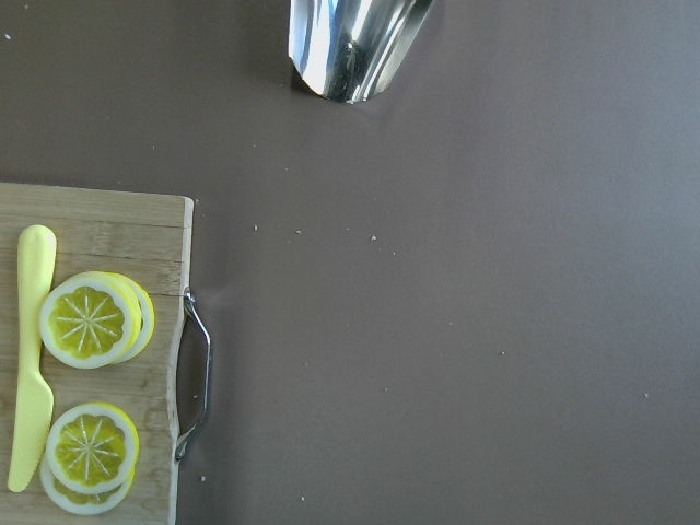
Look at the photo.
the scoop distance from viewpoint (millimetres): 322
